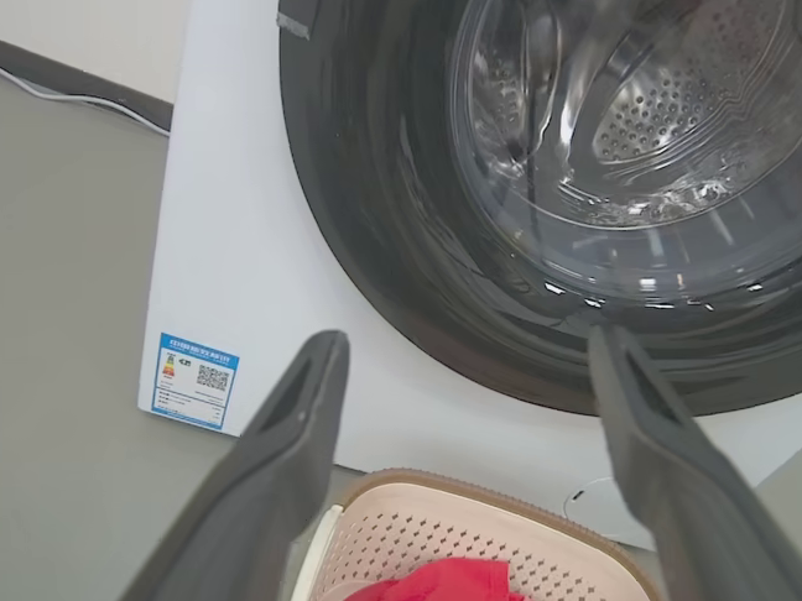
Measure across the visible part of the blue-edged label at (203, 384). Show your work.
Real span ≈ 7.9 cm
Endpoints: (156, 372), (230, 392)
Span in pixels = sqrt((230 - 156)^2 + (392 - 372)^2) = 77 px
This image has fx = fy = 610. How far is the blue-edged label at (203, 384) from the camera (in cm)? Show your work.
Depth = focal length * real span / span in pixels = 610 * 7.9 / 77 = 62.6 cm
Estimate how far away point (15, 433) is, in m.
0.600
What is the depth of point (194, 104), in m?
0.449
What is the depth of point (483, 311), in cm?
49.5
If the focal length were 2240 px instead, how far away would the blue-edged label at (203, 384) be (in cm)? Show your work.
Depth = focal length * real span / span in pixels = 2240 * 7.9 / 77 = 229.8 cm
